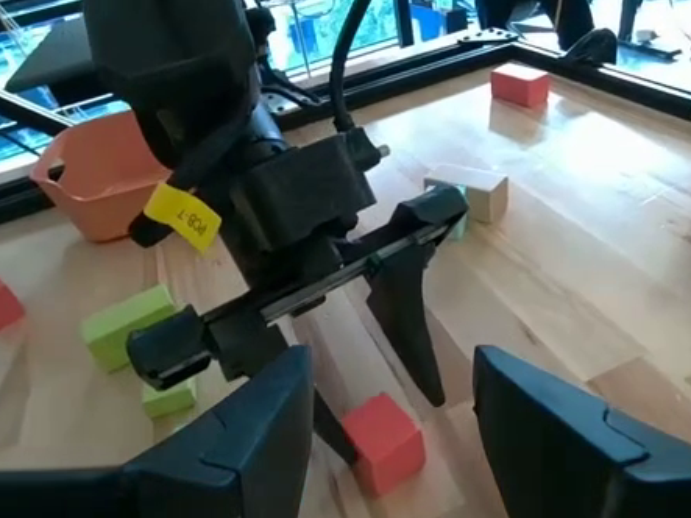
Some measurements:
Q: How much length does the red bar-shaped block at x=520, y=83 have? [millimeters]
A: 65
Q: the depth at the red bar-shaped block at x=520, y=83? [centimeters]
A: 54.2
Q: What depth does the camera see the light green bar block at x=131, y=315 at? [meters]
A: 0.337
